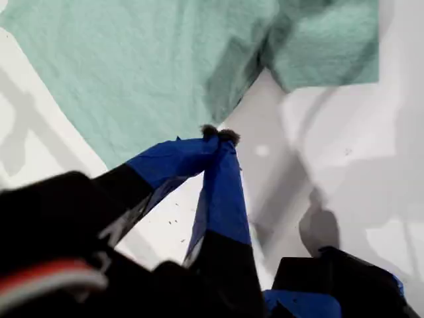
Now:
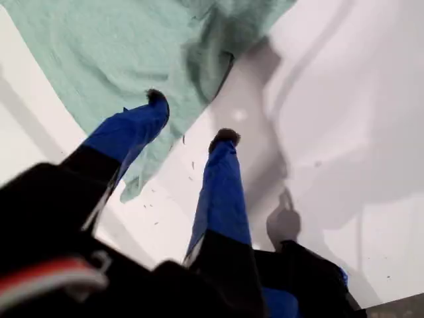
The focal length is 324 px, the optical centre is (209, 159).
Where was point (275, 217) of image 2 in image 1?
[307, 221]
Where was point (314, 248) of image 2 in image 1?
[358, 253]
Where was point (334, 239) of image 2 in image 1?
[380, 240]
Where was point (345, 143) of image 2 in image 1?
[375, 125]
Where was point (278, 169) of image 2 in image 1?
[304, 165]
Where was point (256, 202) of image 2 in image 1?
[285, 205]
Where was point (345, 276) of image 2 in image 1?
[400, 285]
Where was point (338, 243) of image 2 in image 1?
[386, 244]
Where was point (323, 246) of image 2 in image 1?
[368, 249]
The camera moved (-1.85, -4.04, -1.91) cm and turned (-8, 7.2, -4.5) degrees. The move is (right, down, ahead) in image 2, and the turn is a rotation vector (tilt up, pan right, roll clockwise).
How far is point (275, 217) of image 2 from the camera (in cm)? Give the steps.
In image 1: (307, 221)
Lens distortion: small
With the camera's turn undone = (307, 221) rotated by (8, -7.2, 4.5) degrees = (259, 180)
Disparity in y = 180 − 217 = -37 px
Pixels from centre = 180 − 159 = 21 px
Depth = (focal length × move down − pixels from centre × move ahead) ÷ disparity = (324 × (-4.04) − 21 × (-1.91)) ÷ (-37) = (-1308.96 − (-40.11)) ÷ (-37) = -1268.85 ÷ (-37) = 34.3 cm
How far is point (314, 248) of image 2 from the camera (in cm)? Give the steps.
In image 1: (358, 253)
Lens distortion: small
With the camera's turn undone = (358, 253) rotated by (8, -7.2, 4.5) degrees = (302, 211)
Disparity in y = 211 − 248 = -37 px
Pixels from centre = 211 − 159 = 52 px
Depth = (focal length × move down − pixels from centre × move ahead) ÷ disparity = (324 × (-4.04) − 52 × (-1.91)) ÷ (-37) = (-1308.96 − (-99.32)) ÷ (-37) = -1209.64 ÷ (-37) = 32.7 cm
